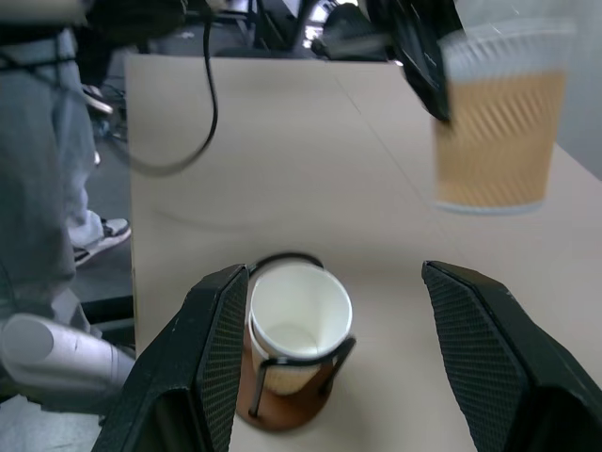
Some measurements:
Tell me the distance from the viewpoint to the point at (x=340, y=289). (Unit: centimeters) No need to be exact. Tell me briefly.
26 cm, roughly.
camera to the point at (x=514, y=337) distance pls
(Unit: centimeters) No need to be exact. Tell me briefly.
Roughly 7 cm.
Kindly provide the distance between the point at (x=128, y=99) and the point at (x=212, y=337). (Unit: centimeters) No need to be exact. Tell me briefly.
I get 59 cm.
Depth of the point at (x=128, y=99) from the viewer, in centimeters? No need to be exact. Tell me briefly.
The camera is 57 cm from the point at (x=128, y=99).
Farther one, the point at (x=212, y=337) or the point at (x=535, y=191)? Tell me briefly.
The point at (x=535, y=191) is the farther one.
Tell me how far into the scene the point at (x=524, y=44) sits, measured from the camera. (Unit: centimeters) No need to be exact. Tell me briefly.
Somewhere near 15 cm.
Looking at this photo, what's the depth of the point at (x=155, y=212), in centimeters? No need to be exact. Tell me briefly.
Close to 43 cm.
